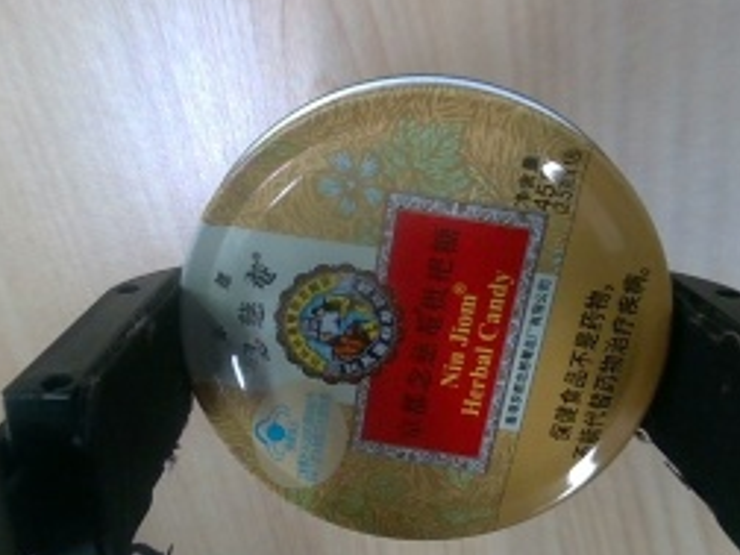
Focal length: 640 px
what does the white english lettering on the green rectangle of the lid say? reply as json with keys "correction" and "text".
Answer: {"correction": "the rectangle is red and the english lettering is yellowish gold", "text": "Nin Jiom Herbal Candy"}
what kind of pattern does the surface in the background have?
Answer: it has a pale wood-grain pattern with soft streaks running through it.
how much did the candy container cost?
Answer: can't tell from the photo
Tell me the distance between the round tin at [433, 309] and the spot at [201, 92]. No need to be exact.
Answer: 10cm
The round tin at [433, 309] — depth? No need to be exact.
Answer: 9cm
